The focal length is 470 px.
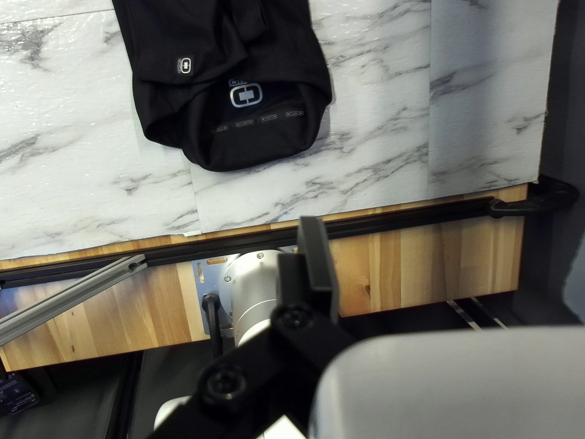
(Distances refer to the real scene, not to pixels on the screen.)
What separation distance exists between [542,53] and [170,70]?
0.446 m

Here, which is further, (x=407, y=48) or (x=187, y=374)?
(x=187, y=374)

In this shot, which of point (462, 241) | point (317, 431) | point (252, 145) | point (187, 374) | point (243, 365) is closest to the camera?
point (317, 431)

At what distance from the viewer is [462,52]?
0.574 metres

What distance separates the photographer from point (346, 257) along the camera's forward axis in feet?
2.147

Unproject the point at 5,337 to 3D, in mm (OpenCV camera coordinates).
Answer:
(-295, 122, 457)

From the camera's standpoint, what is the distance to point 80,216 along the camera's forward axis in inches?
22.38

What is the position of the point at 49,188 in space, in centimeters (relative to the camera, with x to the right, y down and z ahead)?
(-29.7, -3.8, 54.9)

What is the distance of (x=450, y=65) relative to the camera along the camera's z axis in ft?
1.895

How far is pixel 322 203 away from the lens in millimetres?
616

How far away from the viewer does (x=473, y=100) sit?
0.599m

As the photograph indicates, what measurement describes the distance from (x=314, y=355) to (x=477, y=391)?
0.106 feet

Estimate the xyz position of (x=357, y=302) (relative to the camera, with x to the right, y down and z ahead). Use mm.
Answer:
(94, 122, 688)

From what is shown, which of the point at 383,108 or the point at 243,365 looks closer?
the point at 243,365

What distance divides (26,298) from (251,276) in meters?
0.307

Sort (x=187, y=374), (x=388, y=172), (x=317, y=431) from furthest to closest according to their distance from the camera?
(x=187, y=374) → (x=388, y=172) → (x=317, y=431)

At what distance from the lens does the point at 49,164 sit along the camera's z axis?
0.539 meters

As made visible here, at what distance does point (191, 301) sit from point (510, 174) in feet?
1.530

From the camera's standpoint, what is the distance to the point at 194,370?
3.710ft

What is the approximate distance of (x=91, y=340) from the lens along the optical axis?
2.114ft

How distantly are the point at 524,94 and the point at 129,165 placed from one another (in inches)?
19.64

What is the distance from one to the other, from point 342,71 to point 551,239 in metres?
0.402
